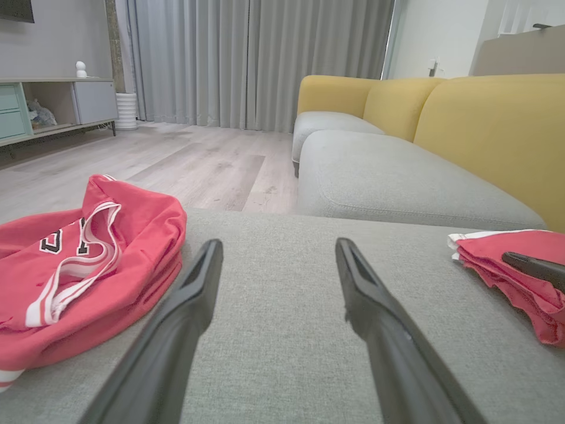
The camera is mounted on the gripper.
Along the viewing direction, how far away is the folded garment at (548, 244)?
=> 0.3 meters
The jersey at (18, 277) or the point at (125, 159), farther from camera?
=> the point at (125, 159)
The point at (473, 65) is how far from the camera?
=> 1.7 meters
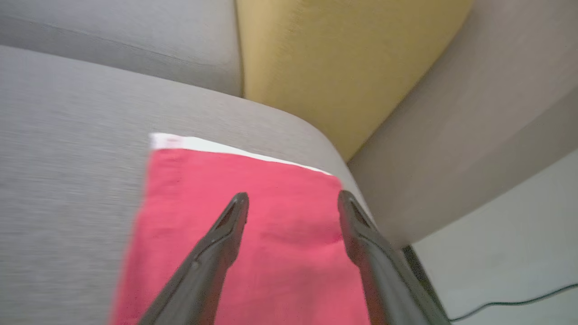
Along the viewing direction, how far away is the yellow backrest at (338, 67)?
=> 0.4 meters
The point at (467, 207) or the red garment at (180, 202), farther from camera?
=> the point at (467, 207)
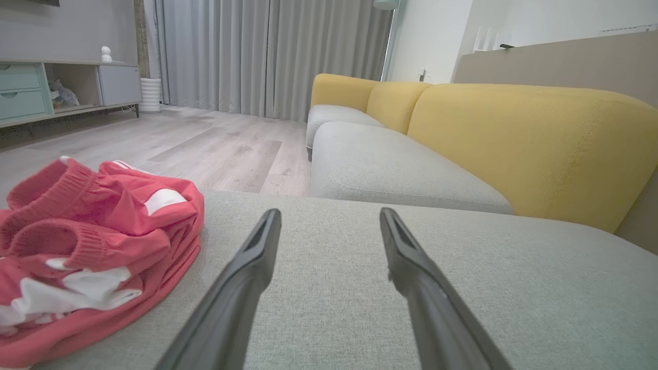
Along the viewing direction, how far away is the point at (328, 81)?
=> 2.7 meters
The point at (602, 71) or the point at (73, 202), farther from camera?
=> the point at (602, 71)
